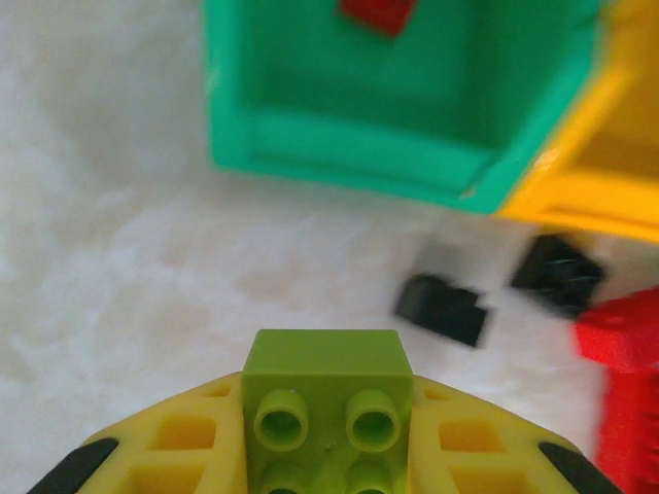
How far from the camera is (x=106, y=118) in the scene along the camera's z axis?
7.16 inches

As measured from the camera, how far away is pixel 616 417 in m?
0.199

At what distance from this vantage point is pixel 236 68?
5.19 inches

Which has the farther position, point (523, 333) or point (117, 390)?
point (523, 333)

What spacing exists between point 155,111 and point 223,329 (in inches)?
4.14

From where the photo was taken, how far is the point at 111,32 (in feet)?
0.598

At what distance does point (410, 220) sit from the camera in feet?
0.654

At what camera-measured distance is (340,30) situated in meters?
0.191

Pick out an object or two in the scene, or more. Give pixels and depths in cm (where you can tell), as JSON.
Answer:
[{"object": "lime green lego", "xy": [327, 373], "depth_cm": 7.4}, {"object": "red lego", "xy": [379, 11]}]

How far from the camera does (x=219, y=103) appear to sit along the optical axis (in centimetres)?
13.7

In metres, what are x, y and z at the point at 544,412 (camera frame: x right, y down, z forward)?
(0.115, 0.084, 0.208)

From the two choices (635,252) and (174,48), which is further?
(635,252)

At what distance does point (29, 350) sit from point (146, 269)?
0.062 m

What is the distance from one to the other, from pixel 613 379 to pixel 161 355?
0.222 metres

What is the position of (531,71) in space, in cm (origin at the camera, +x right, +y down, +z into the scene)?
(7.3, -6.2, 14.0)

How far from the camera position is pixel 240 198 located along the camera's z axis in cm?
18.9

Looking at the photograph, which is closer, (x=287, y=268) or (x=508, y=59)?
(x=508, y=59)

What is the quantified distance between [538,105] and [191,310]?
161 millimetres
